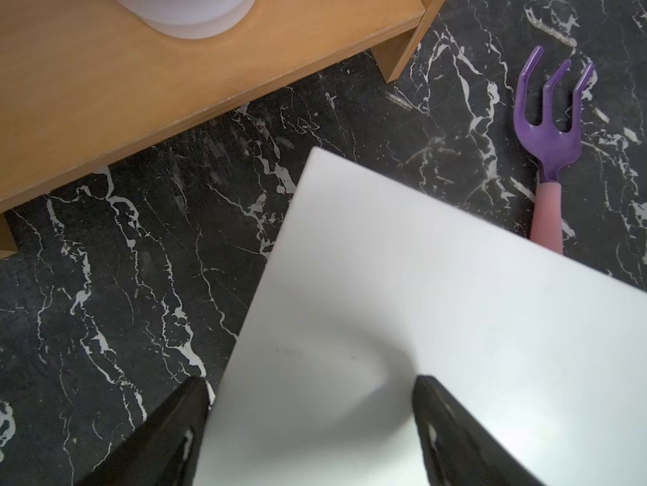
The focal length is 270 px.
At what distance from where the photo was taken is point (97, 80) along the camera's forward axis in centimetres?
15.6

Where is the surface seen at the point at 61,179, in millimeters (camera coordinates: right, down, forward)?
(-158, -36, 156)

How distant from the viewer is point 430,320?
0.10 m

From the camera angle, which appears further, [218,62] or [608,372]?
[218,62]

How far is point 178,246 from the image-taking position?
228 millimetres

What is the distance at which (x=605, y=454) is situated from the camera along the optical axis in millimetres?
105

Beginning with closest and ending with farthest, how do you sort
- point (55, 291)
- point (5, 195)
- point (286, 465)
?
point (286, 465) < point (5, 195) < point (55, 291)

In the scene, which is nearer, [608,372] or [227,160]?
[608,372]

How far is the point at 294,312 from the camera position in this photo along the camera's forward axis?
9.4 cm

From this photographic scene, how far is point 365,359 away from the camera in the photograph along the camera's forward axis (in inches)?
3.77

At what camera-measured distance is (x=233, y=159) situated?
0.775 feet

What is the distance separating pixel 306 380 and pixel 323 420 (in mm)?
14

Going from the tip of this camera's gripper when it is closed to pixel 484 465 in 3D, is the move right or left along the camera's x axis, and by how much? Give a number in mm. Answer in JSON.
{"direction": "right", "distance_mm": 41}

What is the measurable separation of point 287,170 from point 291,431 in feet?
0.64

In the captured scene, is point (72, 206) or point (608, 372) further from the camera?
point (72, 206)

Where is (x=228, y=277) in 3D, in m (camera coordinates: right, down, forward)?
(-0.082, 0.028, 0.231)

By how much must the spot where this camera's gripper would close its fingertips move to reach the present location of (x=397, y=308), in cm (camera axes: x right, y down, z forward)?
(3.0, -2.7, 0.2)

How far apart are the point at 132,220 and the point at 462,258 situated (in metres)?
0.25

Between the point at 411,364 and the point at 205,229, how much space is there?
0.640 ft

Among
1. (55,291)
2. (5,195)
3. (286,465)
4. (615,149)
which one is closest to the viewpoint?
(286,465)

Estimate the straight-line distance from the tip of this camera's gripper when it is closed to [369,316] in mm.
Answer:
32

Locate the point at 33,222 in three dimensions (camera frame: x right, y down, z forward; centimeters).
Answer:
(-24.1, -1.6, 21.5)

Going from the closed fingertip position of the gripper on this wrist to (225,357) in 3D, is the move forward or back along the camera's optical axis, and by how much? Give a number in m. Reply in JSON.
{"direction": "forward", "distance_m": 0.132}

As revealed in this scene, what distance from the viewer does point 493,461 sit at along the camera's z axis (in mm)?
64

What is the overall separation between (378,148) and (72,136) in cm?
22.4

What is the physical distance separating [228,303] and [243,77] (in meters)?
0.16

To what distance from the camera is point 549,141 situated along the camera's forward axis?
262 millimetres
